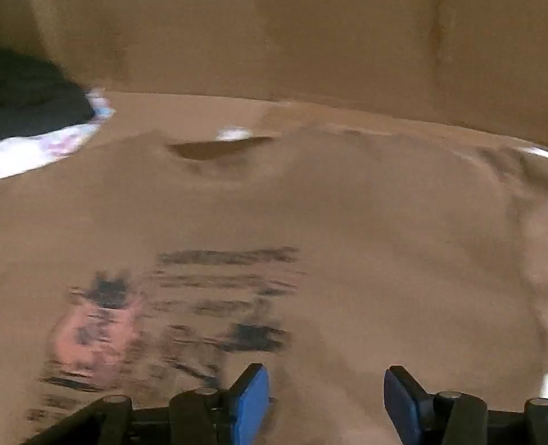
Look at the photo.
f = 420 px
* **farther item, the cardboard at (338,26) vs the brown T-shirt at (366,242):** the cardboard
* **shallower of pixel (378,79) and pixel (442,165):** pixel (442,165)
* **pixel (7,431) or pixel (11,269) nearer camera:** pixel (7,431)
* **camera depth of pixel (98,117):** 60.8 cm
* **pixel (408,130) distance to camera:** 45.8 cm
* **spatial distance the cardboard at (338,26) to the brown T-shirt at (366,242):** 25.7 cm
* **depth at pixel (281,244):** 34.2 cm
